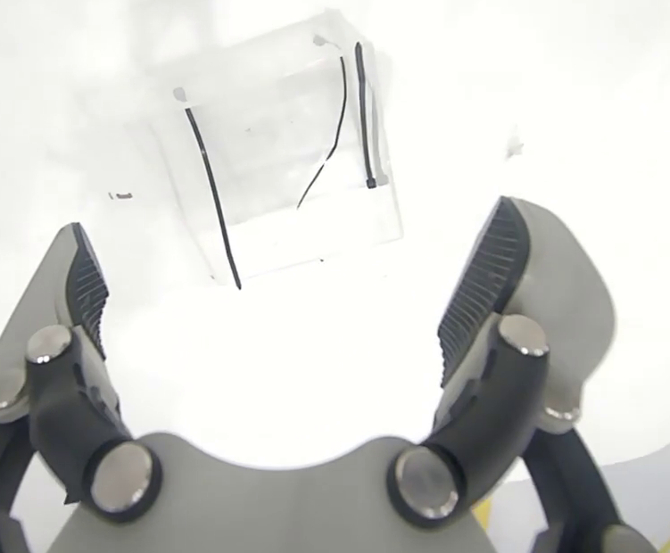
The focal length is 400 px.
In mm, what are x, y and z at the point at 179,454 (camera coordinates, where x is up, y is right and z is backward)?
(-27, -25, -66)

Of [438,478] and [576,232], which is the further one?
[576,232]

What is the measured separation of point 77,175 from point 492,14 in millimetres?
206

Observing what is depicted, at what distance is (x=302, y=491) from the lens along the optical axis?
65mm

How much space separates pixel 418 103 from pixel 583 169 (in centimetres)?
10.6

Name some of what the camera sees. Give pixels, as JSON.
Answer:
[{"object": "zip tie", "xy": [212, 187]}, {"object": "clear box", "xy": [287, 202]}]

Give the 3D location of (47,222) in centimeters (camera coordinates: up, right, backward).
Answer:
(2.9, -15.7, -19.4)

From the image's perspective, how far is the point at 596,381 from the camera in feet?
1.296

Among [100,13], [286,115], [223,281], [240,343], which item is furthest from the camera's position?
[240,343]

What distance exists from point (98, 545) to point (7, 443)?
0.110 ft

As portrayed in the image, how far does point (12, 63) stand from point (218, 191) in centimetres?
10.6

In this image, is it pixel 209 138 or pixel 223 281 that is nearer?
pixel 209 138

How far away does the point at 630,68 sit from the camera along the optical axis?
7.45 inches

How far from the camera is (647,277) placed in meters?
0.304

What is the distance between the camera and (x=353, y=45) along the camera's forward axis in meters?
0.158

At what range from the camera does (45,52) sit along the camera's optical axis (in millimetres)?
134

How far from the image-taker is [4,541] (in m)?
0.066

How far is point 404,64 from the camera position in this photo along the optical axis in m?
0.168
